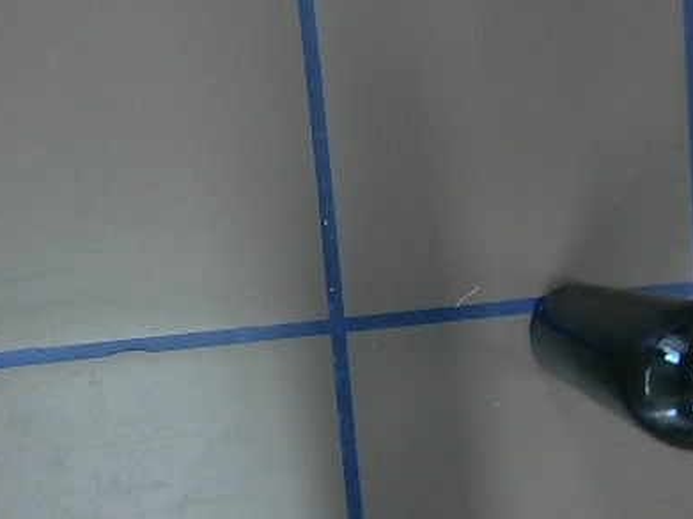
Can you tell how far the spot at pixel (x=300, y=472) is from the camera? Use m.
0.530 meters.
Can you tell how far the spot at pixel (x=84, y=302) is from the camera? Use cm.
Its depth is about 50.8 centimeters.
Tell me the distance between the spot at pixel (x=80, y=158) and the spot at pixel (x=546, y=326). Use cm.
Close to 30.6 centimeters.
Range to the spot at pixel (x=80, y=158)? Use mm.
I'd estimate 503 millimeters.
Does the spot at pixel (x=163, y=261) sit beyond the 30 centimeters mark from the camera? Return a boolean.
True
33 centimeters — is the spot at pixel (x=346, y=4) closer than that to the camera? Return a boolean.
False
